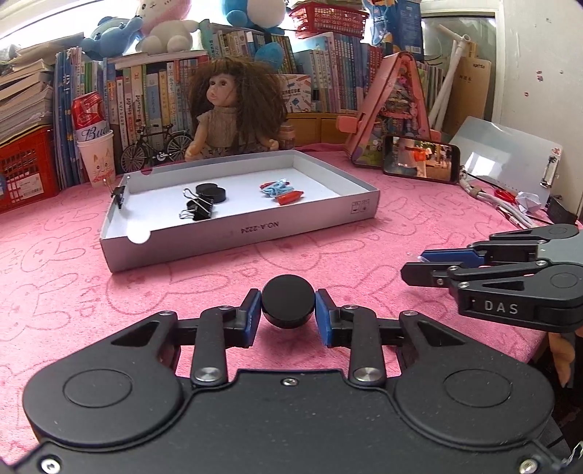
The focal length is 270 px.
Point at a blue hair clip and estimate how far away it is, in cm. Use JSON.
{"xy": [279, 188], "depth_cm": 37.4}
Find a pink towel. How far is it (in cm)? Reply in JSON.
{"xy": [73, 277], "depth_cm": 19.6}
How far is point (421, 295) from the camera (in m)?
0.200
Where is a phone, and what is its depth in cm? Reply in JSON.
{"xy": [419, 157], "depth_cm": 47.2}
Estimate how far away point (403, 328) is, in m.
0.089
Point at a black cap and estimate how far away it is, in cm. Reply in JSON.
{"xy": [288, 301], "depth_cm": 14.5}
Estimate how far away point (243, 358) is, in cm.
14.8
